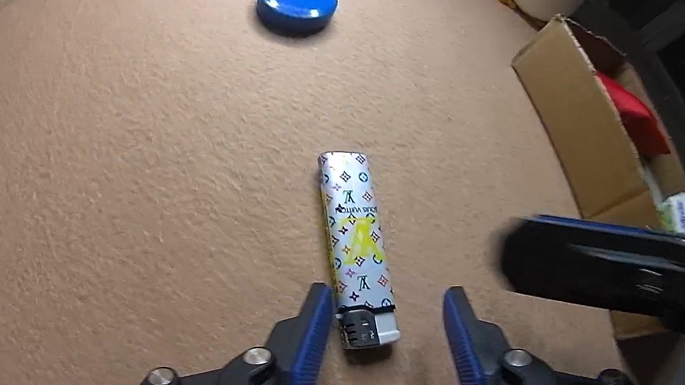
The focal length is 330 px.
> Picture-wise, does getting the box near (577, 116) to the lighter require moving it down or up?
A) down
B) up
A
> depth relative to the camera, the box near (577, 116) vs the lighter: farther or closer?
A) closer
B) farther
B
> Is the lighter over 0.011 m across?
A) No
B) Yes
B
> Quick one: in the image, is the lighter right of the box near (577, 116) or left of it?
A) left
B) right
A
